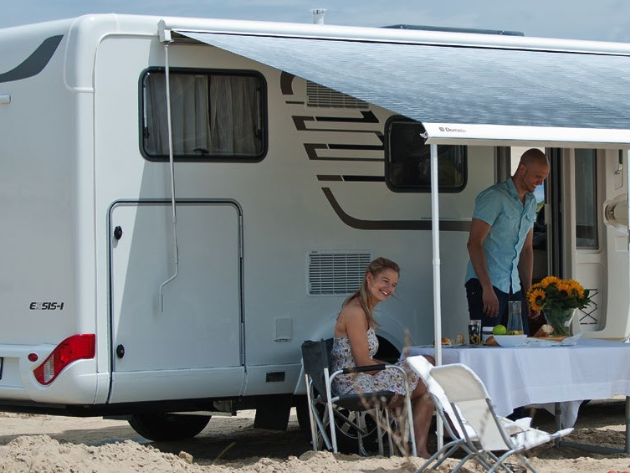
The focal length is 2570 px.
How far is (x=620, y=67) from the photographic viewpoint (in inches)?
682

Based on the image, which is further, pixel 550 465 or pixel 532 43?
pixel 532 43

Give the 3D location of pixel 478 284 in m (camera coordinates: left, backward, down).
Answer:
(-1.04, -16.31, 0.30)

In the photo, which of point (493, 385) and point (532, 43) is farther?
point (532, 43)

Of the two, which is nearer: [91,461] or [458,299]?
[91,461]

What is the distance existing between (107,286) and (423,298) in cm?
277

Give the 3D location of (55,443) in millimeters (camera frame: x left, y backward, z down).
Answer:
(1446, -14320, 1152)

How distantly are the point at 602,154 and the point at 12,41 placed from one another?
4.80 m

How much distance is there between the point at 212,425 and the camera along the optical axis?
20402mm

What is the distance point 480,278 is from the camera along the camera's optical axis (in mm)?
16057

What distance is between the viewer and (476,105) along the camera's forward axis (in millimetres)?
14130

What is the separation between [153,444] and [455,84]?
14.8ft

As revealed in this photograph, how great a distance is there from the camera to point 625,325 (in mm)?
17519

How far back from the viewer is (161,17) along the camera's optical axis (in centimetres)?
1484

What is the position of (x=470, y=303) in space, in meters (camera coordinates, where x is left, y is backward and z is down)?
(-0.99, -16.38, 0.43)

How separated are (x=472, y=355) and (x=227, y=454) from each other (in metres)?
3.24

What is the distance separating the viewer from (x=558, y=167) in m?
18.1

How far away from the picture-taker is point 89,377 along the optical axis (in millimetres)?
14092

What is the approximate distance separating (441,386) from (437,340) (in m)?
0.99

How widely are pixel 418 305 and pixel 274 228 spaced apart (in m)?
1.39

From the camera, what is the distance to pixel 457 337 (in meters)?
15.5
